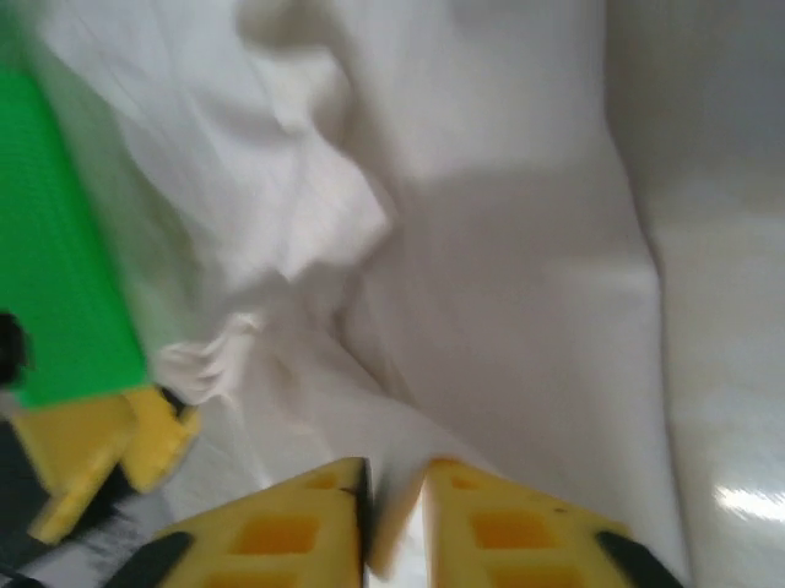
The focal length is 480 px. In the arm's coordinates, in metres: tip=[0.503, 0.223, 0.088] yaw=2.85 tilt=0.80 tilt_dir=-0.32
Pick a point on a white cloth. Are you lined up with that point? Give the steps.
White cloth: pixel (505, 315)
Going straight down, the gripper lands at: (571, 349)
Gap right in the image ~ -0.022 m
Gap up in the image ~ 0.004 m
Image right, in the arm's axes = (cos(yaw), sin(yaw)) = (cos(2.85), sin(2.85)) = (-0.958, 0.287)
Image up, in the arm's axes = (-sin(yaw), cos(yaw)) = (-0.287, -0.958)
Move = gap right * image right + gap up * image up = -0.022 * (-0.958, 0.287) + 0.004 * (-0.287, -0.958) = (0.020, -0.010) m
Goal = tip + move = (0.503, 0.223) + (0.020, -0.010) = (0.523, 0.213) m
Distance to move = sqrt(0.020**2 + (-0.010)**2) = 0.022 m
Lined up (within 0.02 m)? 0.022 >= 0.02, so no
